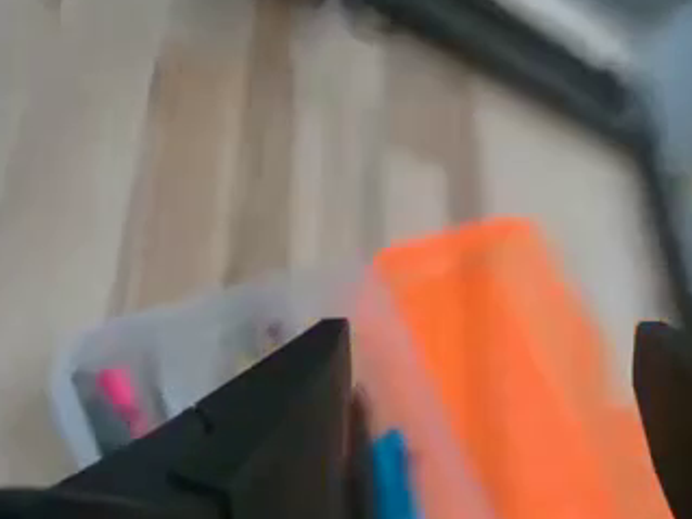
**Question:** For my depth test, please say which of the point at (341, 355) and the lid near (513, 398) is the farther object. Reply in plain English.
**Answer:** Of the point at (341, 355) and the lid near (513, 398), the one farther from the camera is the lid near (513, 398).

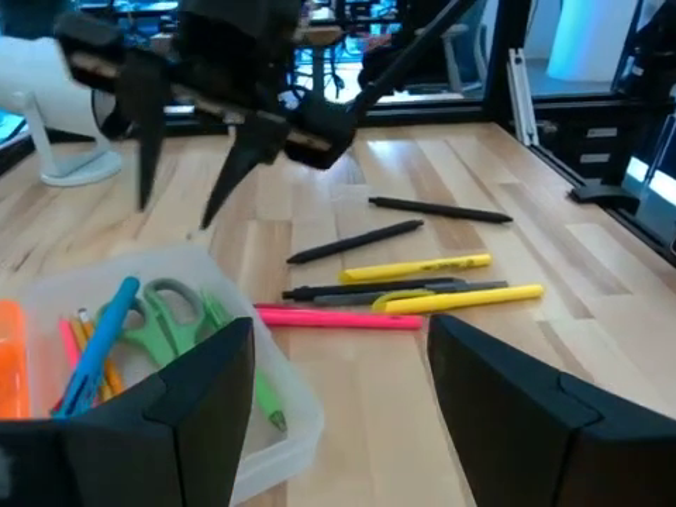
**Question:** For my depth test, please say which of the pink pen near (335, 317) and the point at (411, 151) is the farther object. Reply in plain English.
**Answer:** Of the pink pen near (335, 317) and the point at (411, 151), the one farther from the camera is the point at (411, 151).

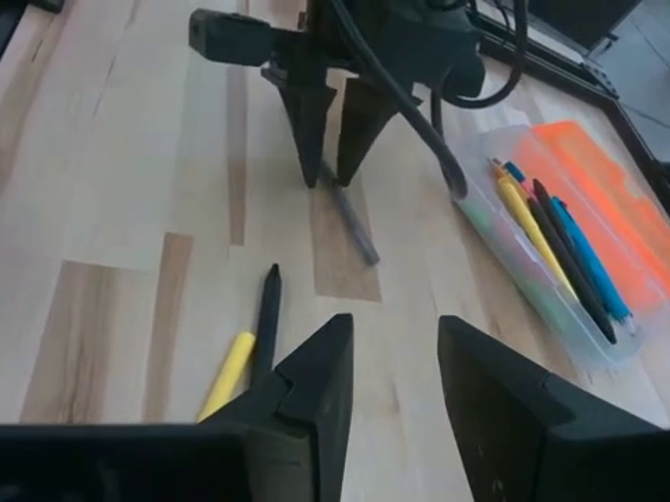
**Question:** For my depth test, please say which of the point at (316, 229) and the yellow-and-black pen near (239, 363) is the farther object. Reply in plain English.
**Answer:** Of the point at (316, 229) and the yellow-and-black pen near (239, 363), the one farther from the camera is the point at (316, 229).

